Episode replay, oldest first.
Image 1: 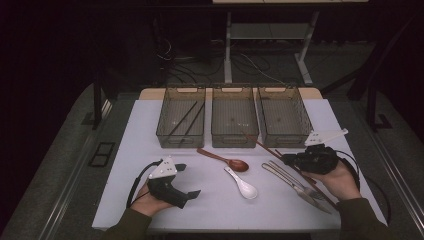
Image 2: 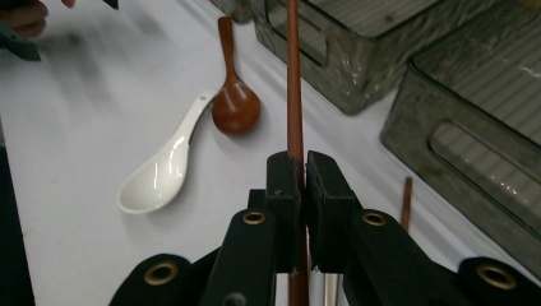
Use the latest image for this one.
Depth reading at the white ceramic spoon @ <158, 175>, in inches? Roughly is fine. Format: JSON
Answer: {"result_in": 8}
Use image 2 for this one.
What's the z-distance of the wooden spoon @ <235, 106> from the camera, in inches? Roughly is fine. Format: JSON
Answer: {"result_in": 9}
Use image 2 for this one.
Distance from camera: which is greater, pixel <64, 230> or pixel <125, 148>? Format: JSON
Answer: {"result": "pixel <125, 148>"}
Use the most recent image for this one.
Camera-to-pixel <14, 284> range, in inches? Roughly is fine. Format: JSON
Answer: {"result_in": 7}
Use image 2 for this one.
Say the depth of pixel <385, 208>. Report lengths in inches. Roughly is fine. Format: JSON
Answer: {"result_in": 8}
